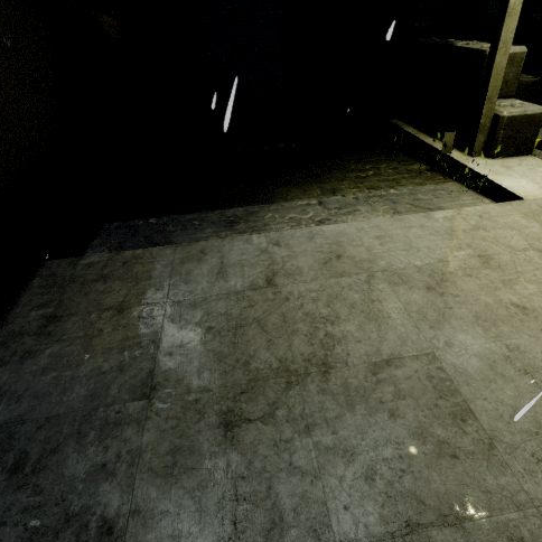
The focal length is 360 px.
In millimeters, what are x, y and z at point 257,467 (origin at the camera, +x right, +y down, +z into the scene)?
(-95, 1357, 2539)

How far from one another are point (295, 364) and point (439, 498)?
1.40 meters

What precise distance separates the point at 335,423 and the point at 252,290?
1798 millimetres

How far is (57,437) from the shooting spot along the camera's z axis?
9.36ft

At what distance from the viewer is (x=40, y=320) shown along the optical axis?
3.97m

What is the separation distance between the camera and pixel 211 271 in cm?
447

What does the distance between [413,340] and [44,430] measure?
10.5 ft

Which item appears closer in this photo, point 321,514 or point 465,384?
point 321,514

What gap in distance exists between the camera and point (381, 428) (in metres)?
2.68

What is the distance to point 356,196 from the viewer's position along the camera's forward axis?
739 cm

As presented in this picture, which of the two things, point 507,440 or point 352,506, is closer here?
point 352,506

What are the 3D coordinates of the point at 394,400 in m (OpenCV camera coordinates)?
(0.98, 1.02, 2.86)

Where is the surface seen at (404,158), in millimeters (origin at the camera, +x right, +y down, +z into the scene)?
(3601, -3040, 9428)

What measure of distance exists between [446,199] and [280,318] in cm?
497

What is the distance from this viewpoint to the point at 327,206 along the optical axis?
706 cm

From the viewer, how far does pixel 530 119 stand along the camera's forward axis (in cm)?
699

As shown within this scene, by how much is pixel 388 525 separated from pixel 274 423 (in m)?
0.97

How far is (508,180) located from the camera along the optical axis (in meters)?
6.53

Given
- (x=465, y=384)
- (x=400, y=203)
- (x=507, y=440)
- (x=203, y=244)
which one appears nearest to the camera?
(x=507, y=440)

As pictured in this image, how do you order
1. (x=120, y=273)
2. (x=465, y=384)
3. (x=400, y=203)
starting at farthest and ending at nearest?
(x=400, y=203) > (x=120, y=273) > (x=465, y=384)

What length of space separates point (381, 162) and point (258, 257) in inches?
241

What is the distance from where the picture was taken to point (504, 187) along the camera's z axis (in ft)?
20.8

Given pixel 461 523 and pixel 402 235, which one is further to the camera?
pixel 402 235
